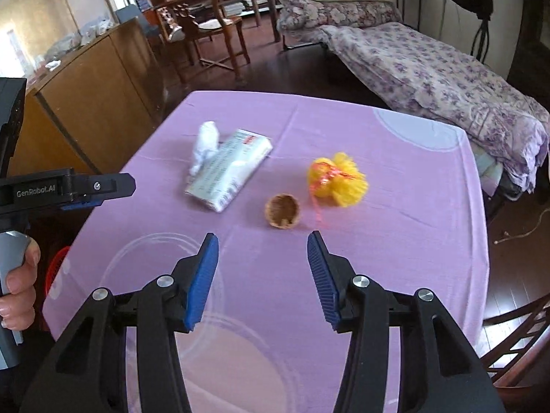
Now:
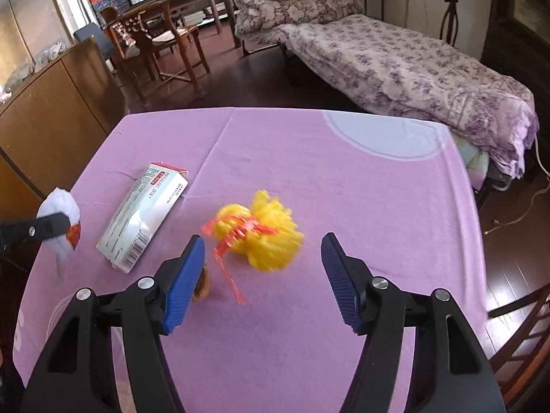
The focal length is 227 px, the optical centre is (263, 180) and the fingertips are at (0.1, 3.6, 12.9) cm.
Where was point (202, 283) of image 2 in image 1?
[293, 213]
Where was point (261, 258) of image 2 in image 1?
[342, 195]
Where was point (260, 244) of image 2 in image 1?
[343, 185]
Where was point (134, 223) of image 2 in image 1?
[230, 171]
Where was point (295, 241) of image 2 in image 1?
[365, 186]
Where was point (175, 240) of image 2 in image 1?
[265, 188]
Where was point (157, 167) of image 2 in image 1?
[246, 132]
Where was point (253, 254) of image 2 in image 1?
[337, 192]
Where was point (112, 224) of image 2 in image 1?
[206, 172]
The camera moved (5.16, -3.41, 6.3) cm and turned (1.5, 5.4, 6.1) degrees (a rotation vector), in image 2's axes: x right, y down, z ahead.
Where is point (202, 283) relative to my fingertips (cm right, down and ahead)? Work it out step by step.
In image 1: (293, 213)
Lens distortion: too large to triangulate
Depth ≈ 13.3 cm
Right of the camera ≈ -4.0 cm
Down from the camera ≈ 6.7 cm
Offset = (right, down, depth) - fingertips = (-4.0, 6.7, 13.3) - (0.1, 3.6, 12.9) = (-4.1, 3.1, 0.4) cm
Between the fingers? no
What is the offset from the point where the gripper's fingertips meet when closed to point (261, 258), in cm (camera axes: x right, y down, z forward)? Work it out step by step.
In image 1: (342, 195)
Lens distortion: small
Without the rotation = (342, 195) rotated by (-1.5, -5.4, -6.1) degrees = (320, 193)
Parallax in y = 193 - 258 = -65 px
Pixels from centre = 193 - 180 = 13 px
Depth = (focal length * move down - pixels from centre * move ahead) / parallax = (227 * (-3.41) - 13 * 6.3) / (-65) = (-774.07 - 81.9) / (-65) = -855.97 / (-65) = 13.2 cm
Right of the camera ≈ -0.1 cm
Down from the camera ≈ 4.7 cm
Offset = (right, down, depth) - fingertips = (-0.1, 4.7, 13.2) - (0.1, 3.6, 12.9) = (-0.2, 1.1, 0.3) cm
Between the fingers? maybe
